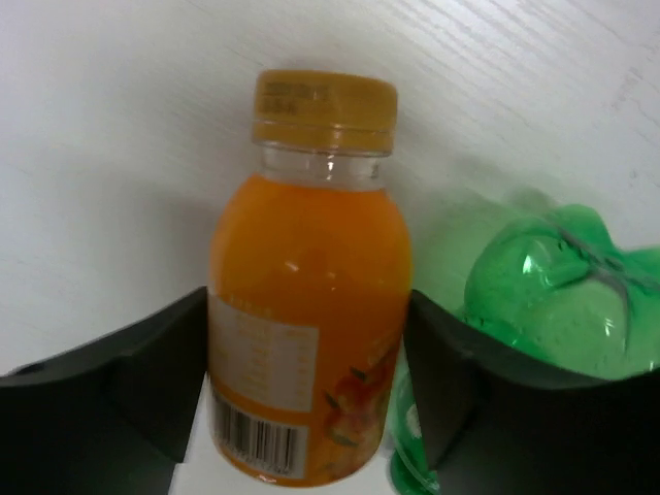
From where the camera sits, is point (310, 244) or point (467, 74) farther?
point (467, 74)

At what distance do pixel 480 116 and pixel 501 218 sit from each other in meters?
0.039

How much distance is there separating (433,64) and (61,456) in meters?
0.134

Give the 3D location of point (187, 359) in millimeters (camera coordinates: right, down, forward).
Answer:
(-40, 32, 118)

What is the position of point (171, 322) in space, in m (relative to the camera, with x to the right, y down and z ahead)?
(-0.040, 0.019, 0.108)

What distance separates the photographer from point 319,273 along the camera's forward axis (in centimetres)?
10.0

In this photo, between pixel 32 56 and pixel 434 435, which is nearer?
pixel 434 435

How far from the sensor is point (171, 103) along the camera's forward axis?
135 millimetres

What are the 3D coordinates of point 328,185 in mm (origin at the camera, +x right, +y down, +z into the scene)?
(2, -17, 104)

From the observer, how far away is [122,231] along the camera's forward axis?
0.526 ft

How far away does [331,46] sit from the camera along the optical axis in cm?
12.5

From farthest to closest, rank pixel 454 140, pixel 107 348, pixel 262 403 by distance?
pixel 454 140, pixel 262 403, pixel 107 348

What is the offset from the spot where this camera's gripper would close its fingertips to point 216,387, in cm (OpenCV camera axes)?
(-2.7, 2.5, -2.6)

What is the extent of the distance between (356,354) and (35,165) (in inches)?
5.33

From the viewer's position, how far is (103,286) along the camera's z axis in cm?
17.4

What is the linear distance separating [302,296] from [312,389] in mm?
28

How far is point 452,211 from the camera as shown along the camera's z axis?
0.150 m

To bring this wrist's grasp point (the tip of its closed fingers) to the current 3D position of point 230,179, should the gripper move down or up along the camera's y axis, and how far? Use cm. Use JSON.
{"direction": "up", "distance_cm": 4.3}

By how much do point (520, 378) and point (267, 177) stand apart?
2.95 inches

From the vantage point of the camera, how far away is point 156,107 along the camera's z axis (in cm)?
13.6

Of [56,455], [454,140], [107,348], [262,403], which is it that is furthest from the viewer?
[454,140]

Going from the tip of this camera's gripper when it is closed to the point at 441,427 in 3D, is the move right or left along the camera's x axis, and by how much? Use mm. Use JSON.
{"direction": "right", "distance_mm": 35}

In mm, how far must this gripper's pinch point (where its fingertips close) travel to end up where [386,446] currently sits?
121

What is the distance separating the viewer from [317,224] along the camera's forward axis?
0.331ft

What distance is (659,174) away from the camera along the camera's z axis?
0.457ft

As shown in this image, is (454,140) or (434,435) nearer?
(434,435)

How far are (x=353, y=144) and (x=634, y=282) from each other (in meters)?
0.082
